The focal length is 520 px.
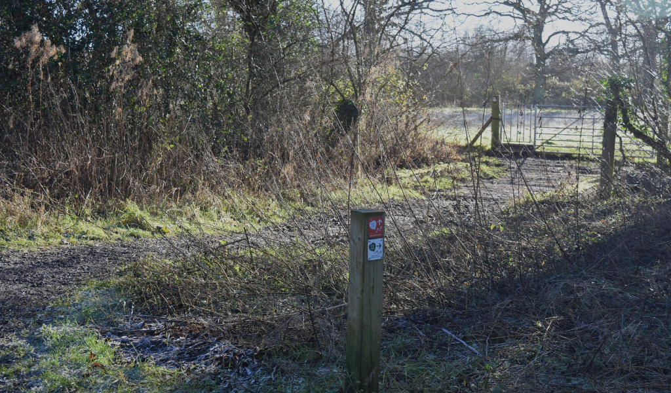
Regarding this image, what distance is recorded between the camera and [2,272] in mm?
4879

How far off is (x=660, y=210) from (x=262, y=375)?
15.0 ft

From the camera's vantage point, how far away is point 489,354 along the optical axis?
332cm

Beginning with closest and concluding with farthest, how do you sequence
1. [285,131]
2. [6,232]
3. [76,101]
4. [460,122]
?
[285,131]
[6,232]
[76,101]
[460,122]

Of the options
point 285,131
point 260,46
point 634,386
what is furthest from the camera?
point 260,46

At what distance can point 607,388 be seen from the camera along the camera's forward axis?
9.02 ft

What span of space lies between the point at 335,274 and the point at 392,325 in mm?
751

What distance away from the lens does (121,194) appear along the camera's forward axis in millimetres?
7336

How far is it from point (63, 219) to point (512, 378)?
5.66 m

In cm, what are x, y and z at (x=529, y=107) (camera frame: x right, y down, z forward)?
(927, -428, 2478)

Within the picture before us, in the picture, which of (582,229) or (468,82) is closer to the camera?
(582,229)

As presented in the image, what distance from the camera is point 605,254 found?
473 cm

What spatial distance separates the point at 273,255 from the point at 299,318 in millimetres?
1218

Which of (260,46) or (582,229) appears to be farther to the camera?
(260,46)

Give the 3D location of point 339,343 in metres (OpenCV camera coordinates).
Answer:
(0.03, 1.00, 3.53)

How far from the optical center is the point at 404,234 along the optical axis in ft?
16.6

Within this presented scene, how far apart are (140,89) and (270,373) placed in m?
5.61

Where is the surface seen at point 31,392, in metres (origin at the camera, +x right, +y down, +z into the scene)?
(-1.73, 1.12, 2.94)

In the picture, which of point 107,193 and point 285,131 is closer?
point 285,131

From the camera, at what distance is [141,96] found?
24.7 feet

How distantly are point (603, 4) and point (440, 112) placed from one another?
8522 mm

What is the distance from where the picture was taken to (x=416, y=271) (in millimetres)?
4402

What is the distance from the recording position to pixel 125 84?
7.71 meters
